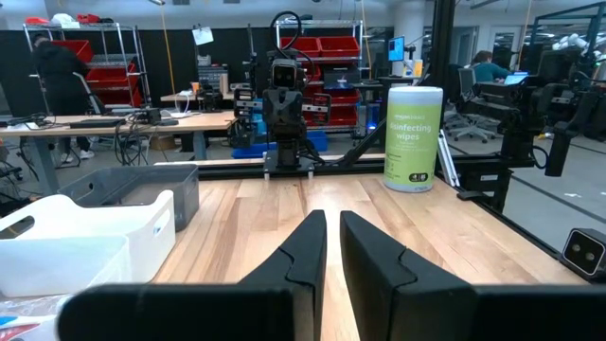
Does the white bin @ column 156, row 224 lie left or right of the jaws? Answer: left
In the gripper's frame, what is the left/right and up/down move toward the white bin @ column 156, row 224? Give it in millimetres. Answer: 208 to the left, 146 down
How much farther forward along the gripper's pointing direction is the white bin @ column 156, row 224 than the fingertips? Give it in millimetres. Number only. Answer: 260
